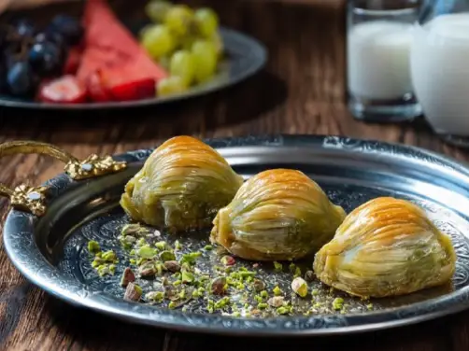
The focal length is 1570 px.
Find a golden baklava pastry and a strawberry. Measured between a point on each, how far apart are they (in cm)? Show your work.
Golden baklava pastry: pixel (385, 252), depth ≈ 70.2 cm
Strawberry: pixel (63, 91), depth ≈ 102.8 cm
Gap in the image plane ≈ 21.8 cm
Depth gap = 102.8 - 70.2 = 32.6 cm
Straight-line distance = sqrt(gap in the image plane^2 + depth gap^2) = sqrt(21.8^2 + 32.6^2) = 39.2 cm
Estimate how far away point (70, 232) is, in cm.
79.2
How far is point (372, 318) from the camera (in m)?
0.654
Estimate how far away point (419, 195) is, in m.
0.840
